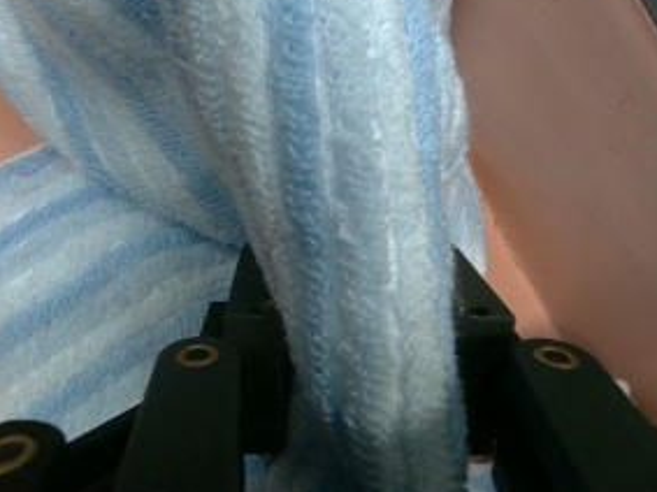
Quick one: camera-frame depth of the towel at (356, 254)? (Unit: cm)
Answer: The towel at (356, 254) sits 6.8 cm from the camera.
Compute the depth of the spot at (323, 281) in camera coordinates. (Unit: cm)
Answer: The distance between the lens and the spot at (323, 281) is 7.1 cm.
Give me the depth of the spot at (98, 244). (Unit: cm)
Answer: From where the picture was taken, the spot at (98, 244) is about 12.9 cm away.
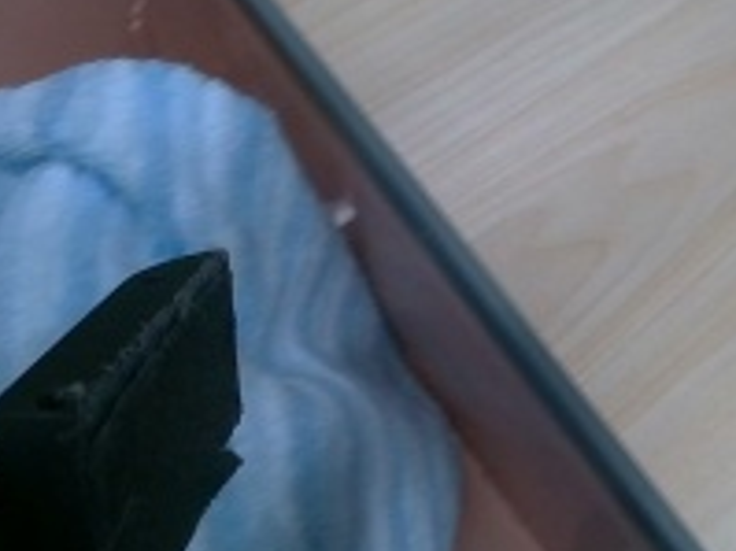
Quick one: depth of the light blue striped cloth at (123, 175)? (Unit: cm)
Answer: The light blue striped cloth at (123, 175) sits 15.3 cm from the camera.
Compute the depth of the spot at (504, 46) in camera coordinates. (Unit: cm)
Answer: The distance between the lens and the spot at (504, 46) is 27.8 cm.
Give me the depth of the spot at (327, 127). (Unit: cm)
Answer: From where the picture was taken, the spot at (327, 127) is about 18.2 cm away.
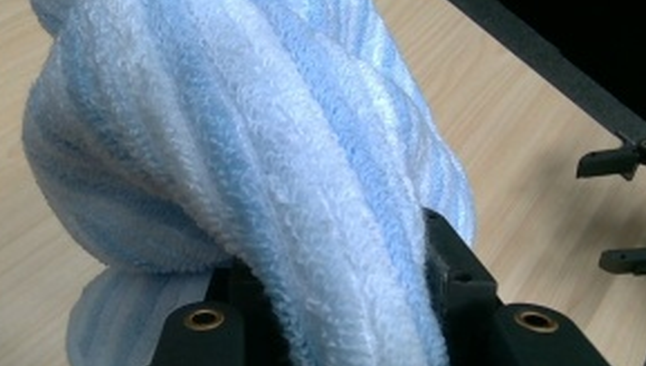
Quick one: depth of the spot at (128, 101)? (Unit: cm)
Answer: The spot at (128, 101) sits 8.3 cm from the camera.
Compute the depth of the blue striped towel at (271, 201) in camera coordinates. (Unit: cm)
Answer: The distance between the lens and the blue striped towel at (271, 201) is 7.6 cm.
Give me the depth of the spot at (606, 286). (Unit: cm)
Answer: From where the picture was taken, the spot at (606, 286) is about 39.4 cm away.
